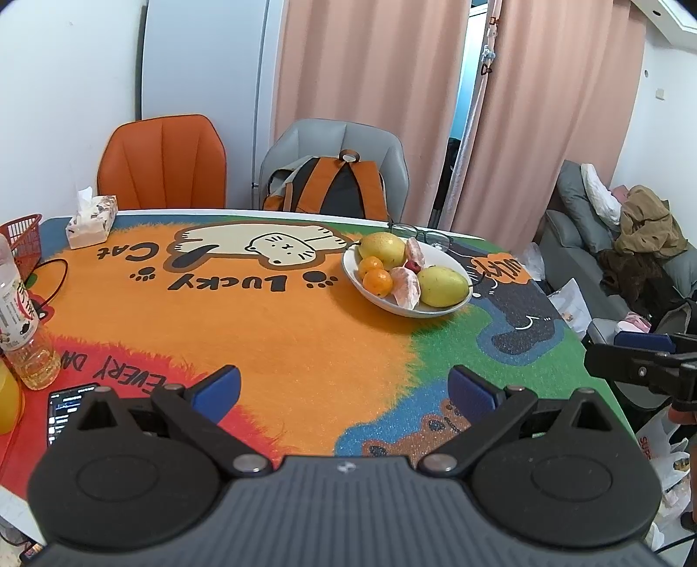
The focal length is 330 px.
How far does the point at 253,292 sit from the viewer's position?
0.453 m

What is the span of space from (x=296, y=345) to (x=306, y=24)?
1.582 m

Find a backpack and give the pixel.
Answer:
[336, 183]

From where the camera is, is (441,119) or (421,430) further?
(441,119)

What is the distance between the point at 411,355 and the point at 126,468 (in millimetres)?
376

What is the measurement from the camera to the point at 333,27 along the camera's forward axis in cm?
119.5

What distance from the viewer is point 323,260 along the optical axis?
547 millimetres

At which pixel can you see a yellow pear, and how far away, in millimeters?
(442,287), 437 millimeters

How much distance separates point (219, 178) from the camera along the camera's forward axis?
3.397ft

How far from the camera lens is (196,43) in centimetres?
82.6

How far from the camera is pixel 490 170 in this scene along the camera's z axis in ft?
5.550

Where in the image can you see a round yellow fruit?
[384,245]

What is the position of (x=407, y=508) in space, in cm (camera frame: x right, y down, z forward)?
(1.1, 3.8, 4.7)

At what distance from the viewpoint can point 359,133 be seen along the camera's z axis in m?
0.983

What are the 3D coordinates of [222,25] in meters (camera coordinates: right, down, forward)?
(-0.440, -0.948, 0.803)

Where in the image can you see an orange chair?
(164, 164)

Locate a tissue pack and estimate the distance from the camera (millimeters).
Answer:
(92,218), 467 millimeters

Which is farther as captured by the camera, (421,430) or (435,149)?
(435,149)

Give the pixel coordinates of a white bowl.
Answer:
(449, 262)

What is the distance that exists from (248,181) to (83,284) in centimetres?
89.2

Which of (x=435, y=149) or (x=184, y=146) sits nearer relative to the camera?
(x=184, y=146)

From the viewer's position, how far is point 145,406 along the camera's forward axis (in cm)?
8.1

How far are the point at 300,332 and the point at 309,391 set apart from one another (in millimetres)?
91
